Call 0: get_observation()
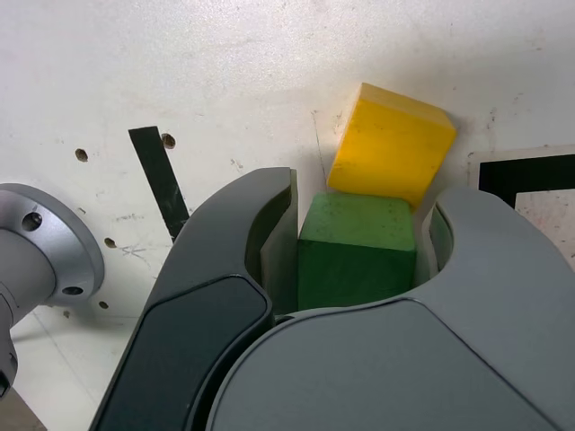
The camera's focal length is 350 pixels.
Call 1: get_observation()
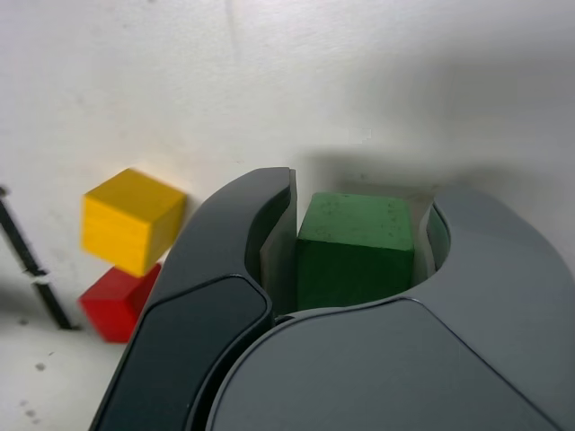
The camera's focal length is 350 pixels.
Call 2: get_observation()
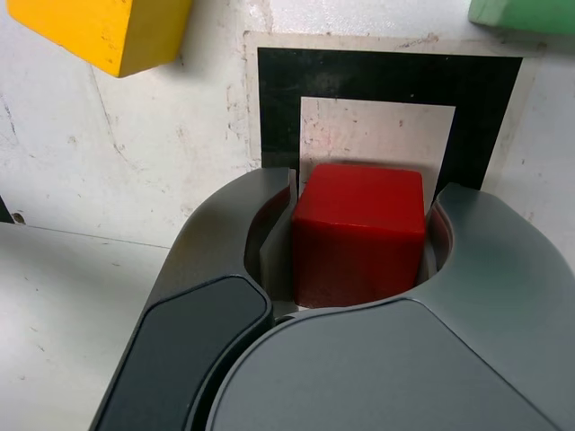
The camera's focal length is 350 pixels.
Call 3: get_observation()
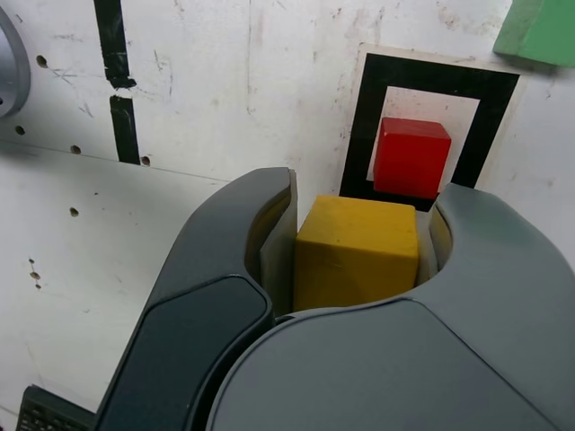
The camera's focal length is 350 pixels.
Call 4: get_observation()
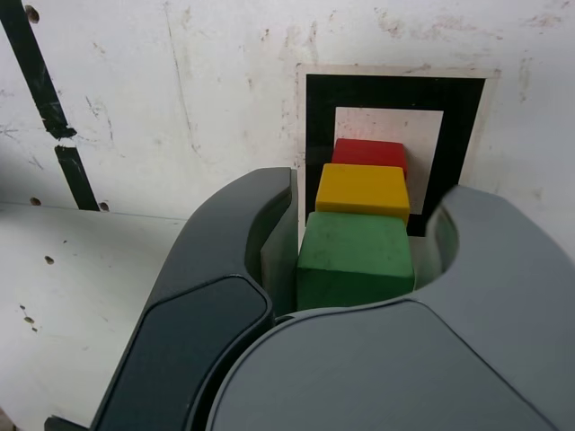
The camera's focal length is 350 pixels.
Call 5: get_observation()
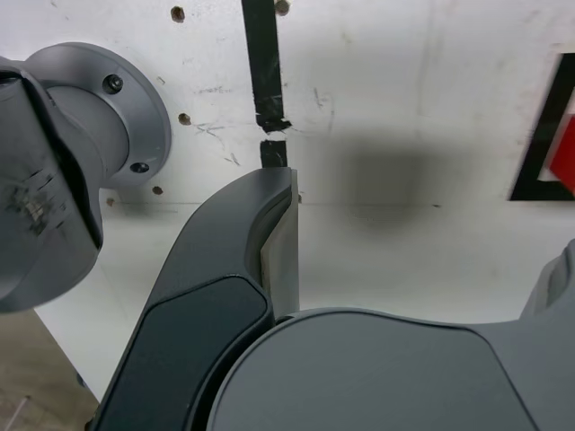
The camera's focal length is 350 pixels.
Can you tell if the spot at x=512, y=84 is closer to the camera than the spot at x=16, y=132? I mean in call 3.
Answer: yes
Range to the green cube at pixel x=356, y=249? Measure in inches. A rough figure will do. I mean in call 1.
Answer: 4in
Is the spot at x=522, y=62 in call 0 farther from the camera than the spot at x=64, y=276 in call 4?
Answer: no
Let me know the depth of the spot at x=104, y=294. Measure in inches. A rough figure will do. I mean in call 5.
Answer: 15in
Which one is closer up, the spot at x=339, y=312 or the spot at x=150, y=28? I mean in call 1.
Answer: the spot at x=339, y=312
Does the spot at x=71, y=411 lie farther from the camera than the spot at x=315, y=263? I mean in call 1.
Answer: yes
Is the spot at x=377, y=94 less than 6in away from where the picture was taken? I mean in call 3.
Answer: no
